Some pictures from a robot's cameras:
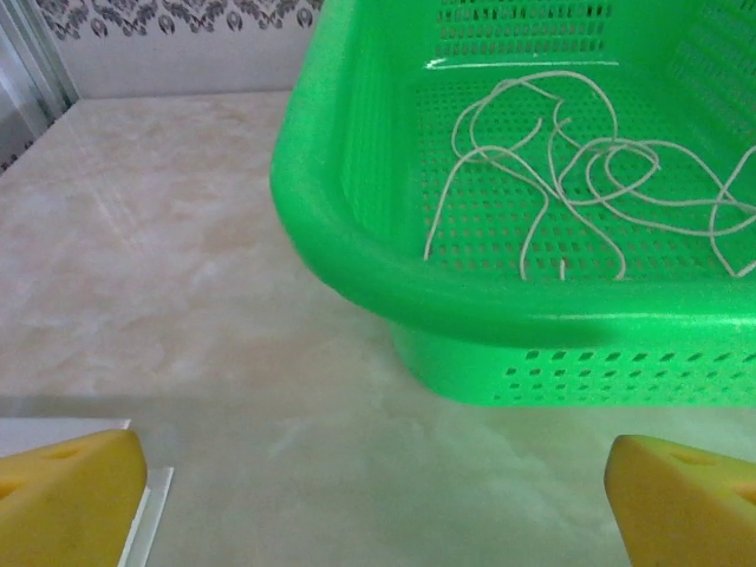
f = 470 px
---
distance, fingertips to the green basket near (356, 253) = 4.3 cm
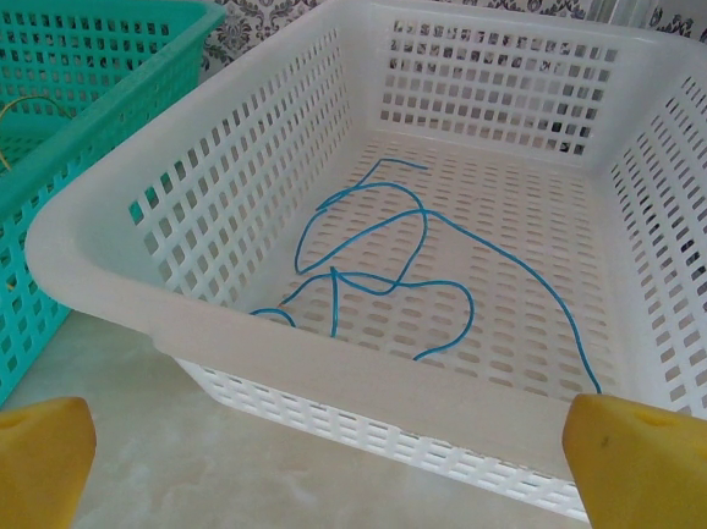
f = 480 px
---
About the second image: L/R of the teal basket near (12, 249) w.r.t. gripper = left
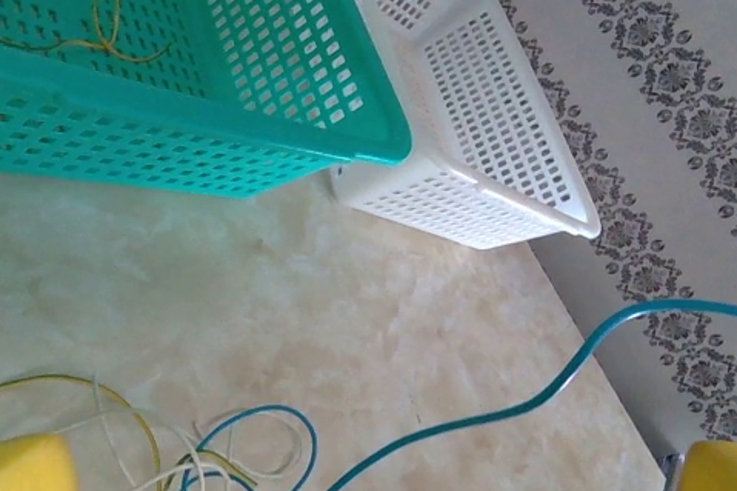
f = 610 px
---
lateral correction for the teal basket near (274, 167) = left
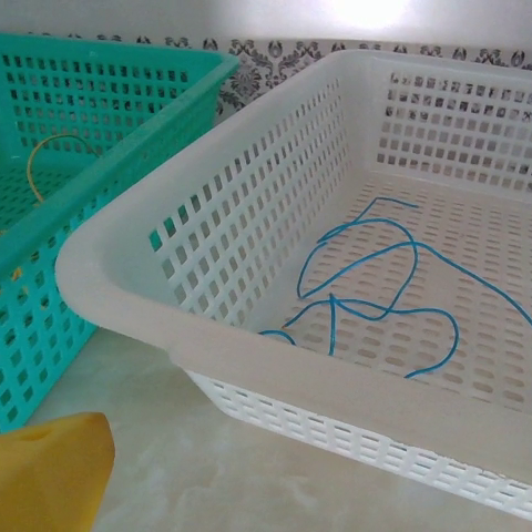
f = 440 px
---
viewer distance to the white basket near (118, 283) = 14.8 cm
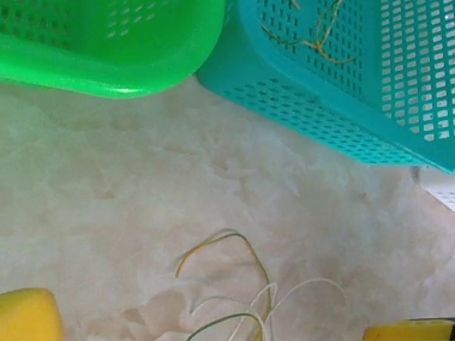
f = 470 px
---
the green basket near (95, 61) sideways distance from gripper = left: 8.1 cm
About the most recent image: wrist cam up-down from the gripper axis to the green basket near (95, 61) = up: 1.8 cm
